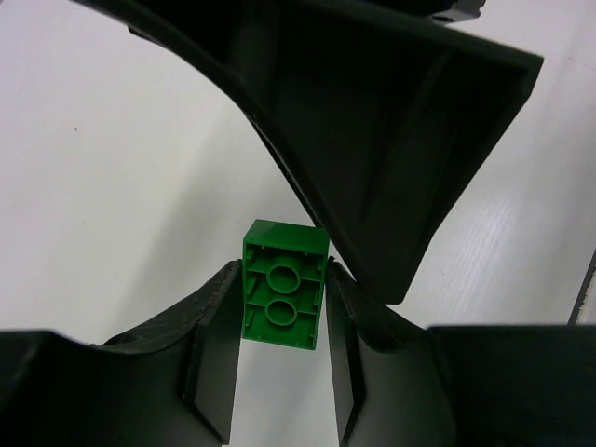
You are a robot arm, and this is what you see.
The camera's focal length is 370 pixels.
- Which of the surface at [251, 39] and the surface at [179, 207] is the camera farther from? Reply in plain English.
- I'd go with the surface at [179, 207].
- nearer the camera? the surface at [247, 270] or the surface at [57, 107]
Reply in plain English.
- Closer: the surface at [247, 270]
- Next, the distance between the surface at [386, 278] and the surface at [179, 207]. Reply in plain English.
- I get 30.0 cm.
